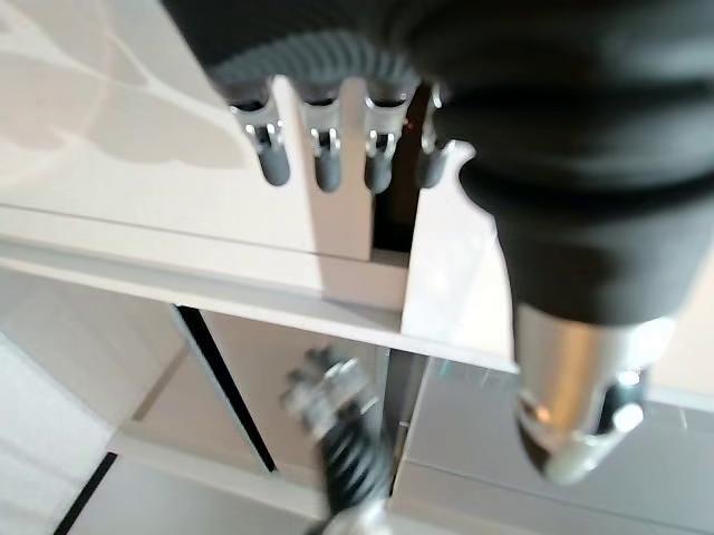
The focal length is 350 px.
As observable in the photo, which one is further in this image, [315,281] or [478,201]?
[315,281]

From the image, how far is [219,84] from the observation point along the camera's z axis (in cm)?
8.2

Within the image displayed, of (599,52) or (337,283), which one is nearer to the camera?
(599,52)

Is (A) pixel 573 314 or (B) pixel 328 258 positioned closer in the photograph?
(A) pixel 573 314

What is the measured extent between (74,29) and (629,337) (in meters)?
0.313

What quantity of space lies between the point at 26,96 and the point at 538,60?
354 millimetres

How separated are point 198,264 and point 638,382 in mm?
327

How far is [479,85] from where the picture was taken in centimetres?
5.3

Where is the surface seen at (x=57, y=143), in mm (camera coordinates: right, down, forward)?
(-238, -112, 271)

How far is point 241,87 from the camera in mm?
85

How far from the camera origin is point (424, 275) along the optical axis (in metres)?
0.235

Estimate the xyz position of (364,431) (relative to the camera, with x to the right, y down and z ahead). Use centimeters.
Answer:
(0.0, 13.3, 32.2)

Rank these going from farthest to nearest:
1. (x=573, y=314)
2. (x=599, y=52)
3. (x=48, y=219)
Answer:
(x=48, y=219) → (x=573, y=314) → (x=599, y=52)

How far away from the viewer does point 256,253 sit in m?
0.291

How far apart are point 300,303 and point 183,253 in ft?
0.383

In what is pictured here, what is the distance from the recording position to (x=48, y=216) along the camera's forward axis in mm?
334

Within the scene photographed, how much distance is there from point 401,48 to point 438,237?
15.9 cm

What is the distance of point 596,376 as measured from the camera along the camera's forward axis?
6.8 cm

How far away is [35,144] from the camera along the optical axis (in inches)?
10.96

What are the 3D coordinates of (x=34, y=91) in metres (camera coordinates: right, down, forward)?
(-0.234, -0.139, 0.245)

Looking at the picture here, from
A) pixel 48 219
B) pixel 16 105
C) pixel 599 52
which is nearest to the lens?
pixel 599 52

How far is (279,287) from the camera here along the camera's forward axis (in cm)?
31.0

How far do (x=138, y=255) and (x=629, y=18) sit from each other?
1.254 ft
